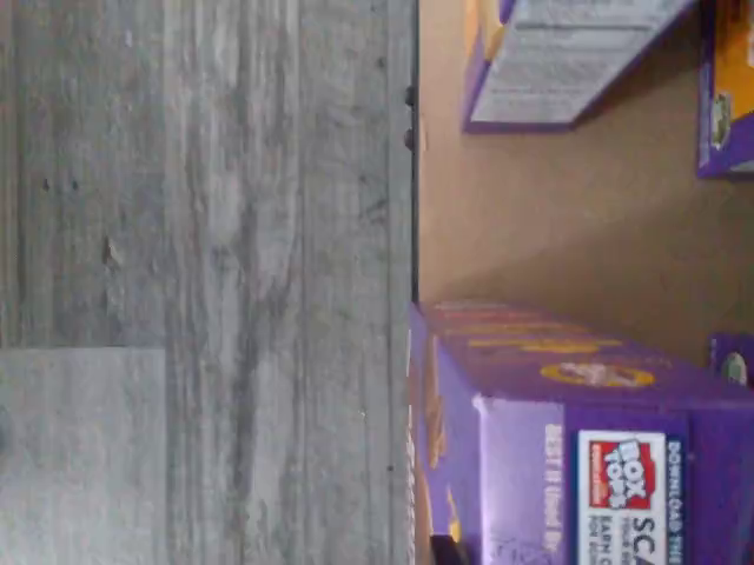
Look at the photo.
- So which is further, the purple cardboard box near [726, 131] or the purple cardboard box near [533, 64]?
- The purple cardboard box near [726, 131]
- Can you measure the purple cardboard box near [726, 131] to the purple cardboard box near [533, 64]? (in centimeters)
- 11.3 cm
